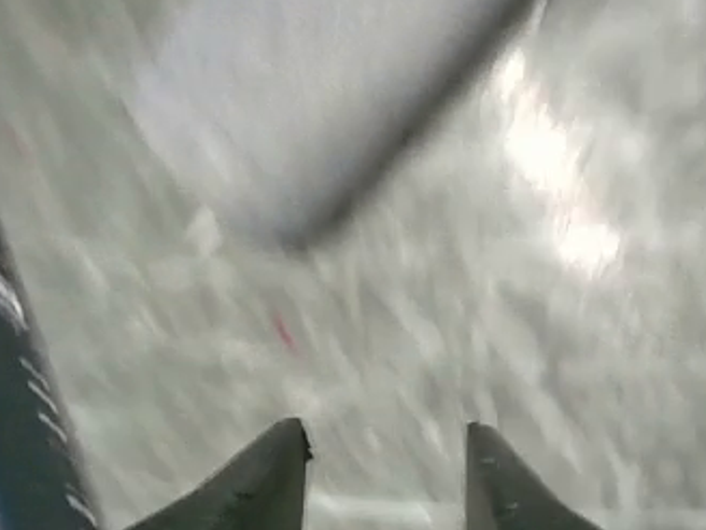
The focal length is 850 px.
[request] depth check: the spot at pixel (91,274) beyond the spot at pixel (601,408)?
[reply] yes
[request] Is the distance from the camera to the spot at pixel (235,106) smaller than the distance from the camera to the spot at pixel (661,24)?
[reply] no
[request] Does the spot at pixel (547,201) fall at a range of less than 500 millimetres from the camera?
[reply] yes
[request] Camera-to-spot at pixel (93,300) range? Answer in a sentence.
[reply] The spot at pixel (93,300) lies at roughly 352 millimetres from the camera.
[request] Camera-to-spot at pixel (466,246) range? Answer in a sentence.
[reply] The camera is separated from the spot at pixel (466,246) by 249 millimetres.
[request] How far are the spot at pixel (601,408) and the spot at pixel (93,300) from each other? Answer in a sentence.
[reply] In the real scene, the spot at pixel (601,408) and the spot at pixel (93,300) are separated by 217 millimetres, point to point.
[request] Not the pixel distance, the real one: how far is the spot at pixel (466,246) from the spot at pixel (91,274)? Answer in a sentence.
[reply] The segment joining the spot at pixel (466,246) and the spot at pixel (91,274) has a length of 174 millimetres.
